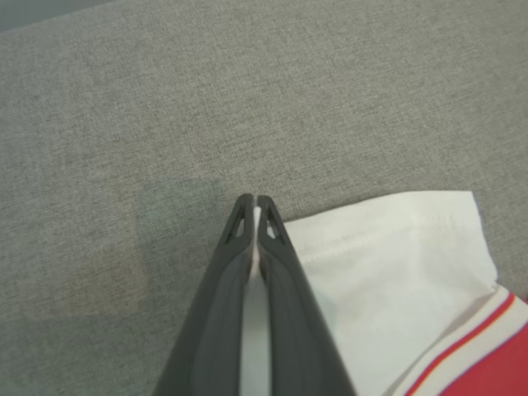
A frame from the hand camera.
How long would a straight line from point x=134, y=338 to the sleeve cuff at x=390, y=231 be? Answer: About 114 mm
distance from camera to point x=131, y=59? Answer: About 120 mm
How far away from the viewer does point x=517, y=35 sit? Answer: About 155 mm
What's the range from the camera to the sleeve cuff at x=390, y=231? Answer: About 122 mm
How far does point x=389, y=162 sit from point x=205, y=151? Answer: About 87 mm
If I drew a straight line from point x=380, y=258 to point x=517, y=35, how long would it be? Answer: About 161 mm
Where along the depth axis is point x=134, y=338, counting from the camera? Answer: About 102 mm
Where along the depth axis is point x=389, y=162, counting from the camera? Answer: About 132 mm
